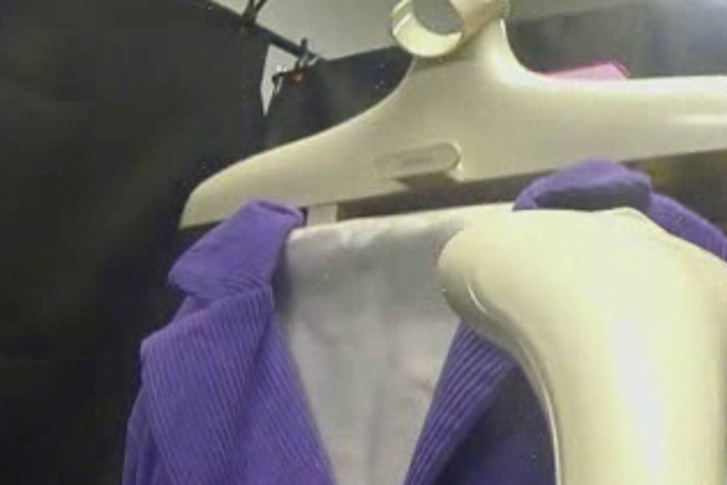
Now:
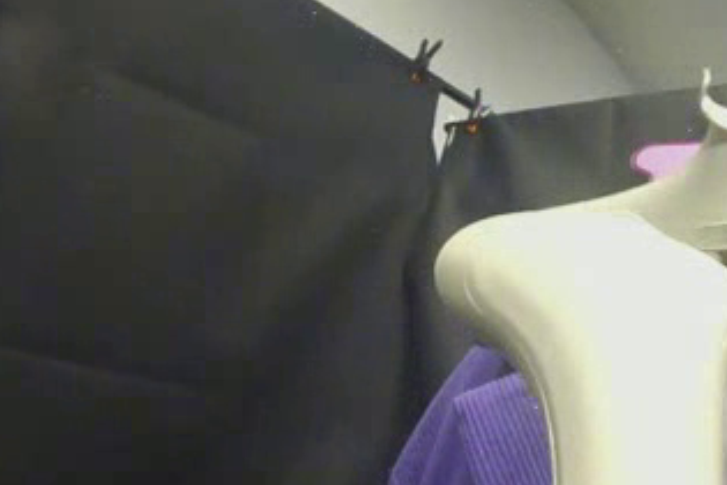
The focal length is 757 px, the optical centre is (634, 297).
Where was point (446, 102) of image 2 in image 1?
[275, 53]
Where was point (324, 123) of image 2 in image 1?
[143, 87]
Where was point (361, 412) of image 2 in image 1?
hidden
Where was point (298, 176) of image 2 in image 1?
[117, 142]
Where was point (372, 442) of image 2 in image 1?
hidden
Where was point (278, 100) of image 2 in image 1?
[96, 68]
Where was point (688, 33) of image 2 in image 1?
out of view
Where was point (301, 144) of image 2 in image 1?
[119, 109]
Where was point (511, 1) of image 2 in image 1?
out of view
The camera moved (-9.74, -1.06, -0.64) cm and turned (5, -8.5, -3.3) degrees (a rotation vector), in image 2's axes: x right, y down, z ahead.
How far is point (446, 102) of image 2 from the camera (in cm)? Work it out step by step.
Match in image 1: (275, 53)
Lens distortion: too large to triangulate
Estimated depth ≈ 140.1 cm
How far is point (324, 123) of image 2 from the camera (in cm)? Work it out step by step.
Match in image 1: (143, 87)
Lens distortion: too large to triangulate
Estimated depth ≈ 103.9 cm
